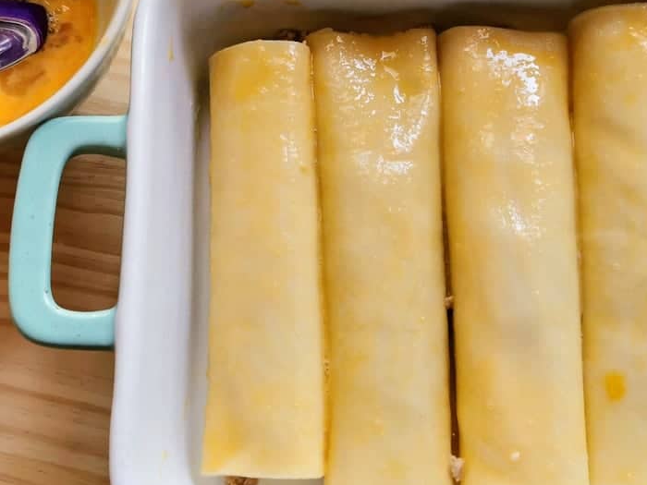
<question>please estimate depth for the mint green dish handle near (42, 232)
Answer in m.</question>
<answer>0.33m</answer>
<question>What's the distance from my viewpoint to the point at (416, 148) in m?</question>
<answer>0.37m</answer>
<question>How far does the point at (481, 236) lie from the point of view of this shot in m?</question>
<answer>0.36m</answer>
